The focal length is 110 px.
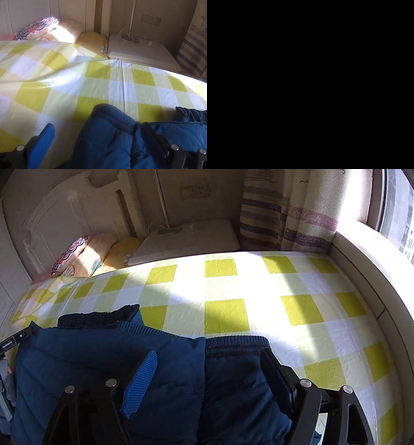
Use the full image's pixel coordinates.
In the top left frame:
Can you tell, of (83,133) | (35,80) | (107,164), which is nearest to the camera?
(107,164)

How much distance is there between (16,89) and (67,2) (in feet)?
2.919

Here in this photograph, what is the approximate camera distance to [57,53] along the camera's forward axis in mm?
263

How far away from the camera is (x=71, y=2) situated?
2.338 feet

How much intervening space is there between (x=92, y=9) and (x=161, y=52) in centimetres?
62.7

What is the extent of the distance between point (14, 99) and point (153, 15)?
1048 millimetres

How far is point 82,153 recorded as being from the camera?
10.0 cm

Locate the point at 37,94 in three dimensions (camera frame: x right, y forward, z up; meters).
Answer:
(-0.120, 0.180, -0.017)

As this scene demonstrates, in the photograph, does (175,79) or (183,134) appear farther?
(175,79)

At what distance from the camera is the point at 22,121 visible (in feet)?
0.458

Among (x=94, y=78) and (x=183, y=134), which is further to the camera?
(x=94, y=78)

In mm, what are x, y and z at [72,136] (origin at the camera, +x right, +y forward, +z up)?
(-47, 154, -78)

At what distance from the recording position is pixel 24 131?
0.132 m

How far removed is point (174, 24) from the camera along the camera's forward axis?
2.535ft

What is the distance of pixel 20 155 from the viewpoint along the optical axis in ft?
0.166

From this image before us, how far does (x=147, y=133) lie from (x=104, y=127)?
56 millimetres

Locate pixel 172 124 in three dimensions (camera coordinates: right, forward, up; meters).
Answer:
(0.108, 0.145, -0.059)

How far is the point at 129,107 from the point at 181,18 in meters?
1.059

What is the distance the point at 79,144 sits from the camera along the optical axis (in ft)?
0.358

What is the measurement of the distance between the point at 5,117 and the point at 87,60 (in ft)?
0.758

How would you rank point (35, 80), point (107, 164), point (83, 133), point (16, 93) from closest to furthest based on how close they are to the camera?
point (107, 164) < point (83, 133) < point (16, 93) < point (35, 80)

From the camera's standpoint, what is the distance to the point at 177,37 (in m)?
0.851

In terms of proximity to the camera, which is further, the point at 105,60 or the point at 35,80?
the point at 105,60
